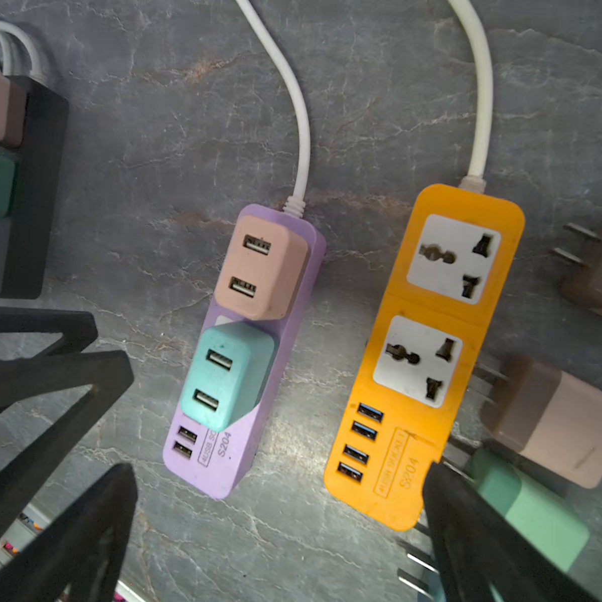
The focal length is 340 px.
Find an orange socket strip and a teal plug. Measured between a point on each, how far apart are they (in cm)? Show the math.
Orange socket strip: pixel (435, 312), depth ≈ 16.5 cm
Teal plug: pixel (235, 347), depth ≈ 14.7 cm
Offset in the image plane ≈ 9.6 cm
Depth offset = 16.5 - 14.7 = 1.8 cm
Distance = √(offset in the image plane² + depth offset²) = √(9.6² + 1.8²) = 9.8 cm
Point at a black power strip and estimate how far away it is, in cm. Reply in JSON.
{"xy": [7, 243], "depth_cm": 25.3}
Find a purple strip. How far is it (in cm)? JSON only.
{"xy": [218, 465], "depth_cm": 19.7}
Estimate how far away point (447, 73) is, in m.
0.195
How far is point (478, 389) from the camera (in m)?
0.185
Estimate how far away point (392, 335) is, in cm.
17.0
